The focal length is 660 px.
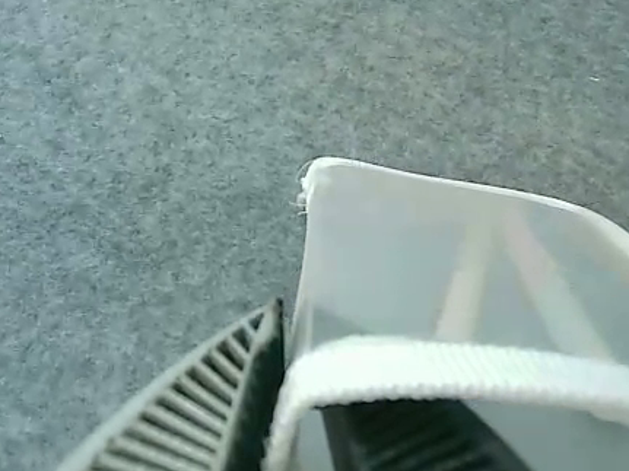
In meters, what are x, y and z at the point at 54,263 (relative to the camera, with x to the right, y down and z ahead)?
(-0.108, 0.012, 0.284)

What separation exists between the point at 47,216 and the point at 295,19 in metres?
0.164

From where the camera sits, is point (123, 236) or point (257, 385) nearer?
point (257, 385)

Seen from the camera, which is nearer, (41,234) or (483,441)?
(483,441)

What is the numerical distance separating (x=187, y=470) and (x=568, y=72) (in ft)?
1.034

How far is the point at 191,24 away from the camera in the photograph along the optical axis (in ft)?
1.163

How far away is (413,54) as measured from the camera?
1.133 ft

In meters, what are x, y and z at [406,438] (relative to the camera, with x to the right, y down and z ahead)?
(0.013, 0.029, 0.092)

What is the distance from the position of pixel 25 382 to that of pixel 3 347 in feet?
0.059

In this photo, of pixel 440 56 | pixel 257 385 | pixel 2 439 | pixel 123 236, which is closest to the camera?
pixel 257 385

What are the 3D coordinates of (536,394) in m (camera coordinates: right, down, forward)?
(0.032, 0.023, 0.092)

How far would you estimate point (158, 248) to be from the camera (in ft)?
0.940

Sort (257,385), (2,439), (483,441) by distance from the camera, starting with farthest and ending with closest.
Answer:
(2,439), (257,385), (483,441)

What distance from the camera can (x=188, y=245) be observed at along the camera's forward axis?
11.30 inches

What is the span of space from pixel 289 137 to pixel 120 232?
0.292 ft

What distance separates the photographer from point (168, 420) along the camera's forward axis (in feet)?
0.317

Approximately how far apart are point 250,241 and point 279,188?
0.030 metres

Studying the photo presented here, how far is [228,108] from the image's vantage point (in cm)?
32.6

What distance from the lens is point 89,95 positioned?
32.9 centimetres

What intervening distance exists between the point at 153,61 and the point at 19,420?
0.597 feet

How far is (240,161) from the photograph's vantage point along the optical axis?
1.015 ft

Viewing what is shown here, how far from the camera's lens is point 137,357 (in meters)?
0.263

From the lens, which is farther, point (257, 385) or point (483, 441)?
point (257, 385)
